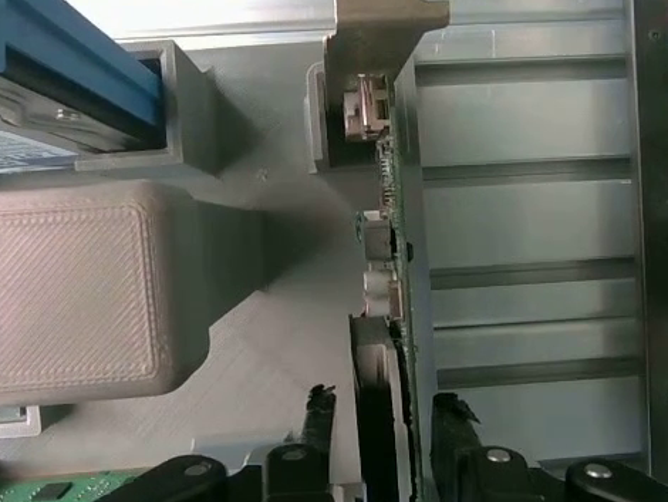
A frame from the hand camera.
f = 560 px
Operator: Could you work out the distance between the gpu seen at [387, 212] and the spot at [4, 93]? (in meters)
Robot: 0.084 m
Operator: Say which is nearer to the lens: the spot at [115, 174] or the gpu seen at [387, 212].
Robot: the gpu seen at [387, 212]
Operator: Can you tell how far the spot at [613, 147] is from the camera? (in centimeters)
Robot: 21.4 cm
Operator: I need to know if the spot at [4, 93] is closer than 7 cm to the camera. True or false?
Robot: false
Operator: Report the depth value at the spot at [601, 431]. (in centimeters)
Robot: 21.9 cm
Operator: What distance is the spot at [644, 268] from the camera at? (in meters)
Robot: 0.200 m
